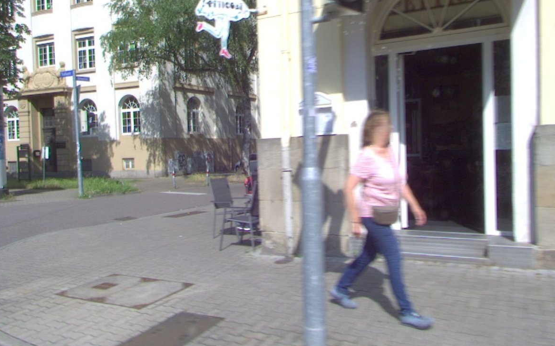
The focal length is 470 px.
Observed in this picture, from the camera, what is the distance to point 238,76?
71.5 ft

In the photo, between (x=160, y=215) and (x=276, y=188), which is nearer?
(x=276, y=188)

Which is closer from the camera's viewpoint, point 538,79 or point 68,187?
point 538,79

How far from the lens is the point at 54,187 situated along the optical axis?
20.8 m

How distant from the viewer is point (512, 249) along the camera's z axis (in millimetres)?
5073

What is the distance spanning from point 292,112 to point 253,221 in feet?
5.59

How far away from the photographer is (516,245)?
17.0 feet

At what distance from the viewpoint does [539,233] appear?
503 centimetres

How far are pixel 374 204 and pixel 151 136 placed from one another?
25.3 metres

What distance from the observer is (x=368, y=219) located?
3.81 meters

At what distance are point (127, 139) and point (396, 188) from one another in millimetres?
26522

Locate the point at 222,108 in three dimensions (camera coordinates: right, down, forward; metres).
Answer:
(-3.87, -4.41, 32.75)

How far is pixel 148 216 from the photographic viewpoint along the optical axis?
12230 mm

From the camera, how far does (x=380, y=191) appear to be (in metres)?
3.88

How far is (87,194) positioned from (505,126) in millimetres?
14719

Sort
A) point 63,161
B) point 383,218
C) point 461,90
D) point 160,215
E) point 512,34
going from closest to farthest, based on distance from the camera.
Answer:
point 383,218 → point 512,34 → point 160,215 → point 461,90 → point 63,161

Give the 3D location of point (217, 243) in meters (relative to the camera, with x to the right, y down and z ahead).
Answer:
(-0.96, 1.09, 7.46)

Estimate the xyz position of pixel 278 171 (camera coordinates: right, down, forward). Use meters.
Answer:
(0.01, -0.02, 6.30)

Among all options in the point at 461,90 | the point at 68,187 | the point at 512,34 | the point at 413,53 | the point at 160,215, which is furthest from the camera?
the point at 68,187

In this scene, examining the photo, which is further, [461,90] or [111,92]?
[111,92]

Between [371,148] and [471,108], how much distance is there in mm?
12614

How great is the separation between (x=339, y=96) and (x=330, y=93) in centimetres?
13

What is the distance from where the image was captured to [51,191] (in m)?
18.7
